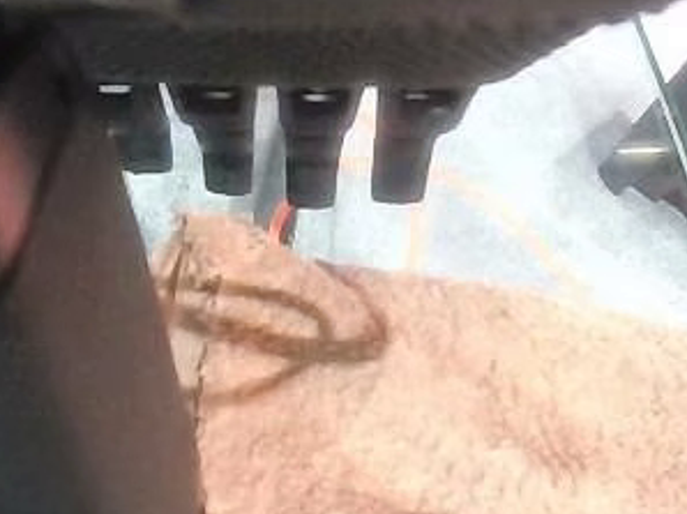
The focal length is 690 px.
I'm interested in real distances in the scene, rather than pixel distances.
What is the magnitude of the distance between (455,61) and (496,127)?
23.5cm

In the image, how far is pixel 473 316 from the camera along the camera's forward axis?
0.684ft

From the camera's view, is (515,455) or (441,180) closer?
(515,455)

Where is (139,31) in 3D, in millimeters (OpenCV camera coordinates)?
(-20, -22, 65)

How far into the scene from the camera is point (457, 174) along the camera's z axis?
280 millimetres

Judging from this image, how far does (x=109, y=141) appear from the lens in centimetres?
6.4

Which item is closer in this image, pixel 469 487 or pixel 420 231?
pixel 469 487

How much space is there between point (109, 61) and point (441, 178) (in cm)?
21.6

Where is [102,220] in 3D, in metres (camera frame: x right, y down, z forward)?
(-0.023, -0.003, 0.063)

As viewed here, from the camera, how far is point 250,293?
0.18 meters

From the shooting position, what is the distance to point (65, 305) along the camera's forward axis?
0.06m

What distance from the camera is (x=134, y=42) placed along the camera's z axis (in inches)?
2.65

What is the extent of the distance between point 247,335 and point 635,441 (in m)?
0.11

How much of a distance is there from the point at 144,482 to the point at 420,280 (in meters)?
0.15

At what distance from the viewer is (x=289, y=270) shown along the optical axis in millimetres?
191

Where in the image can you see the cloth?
[517, 485]

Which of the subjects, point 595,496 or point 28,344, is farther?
point 595,496

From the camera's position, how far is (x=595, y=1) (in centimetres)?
6.5
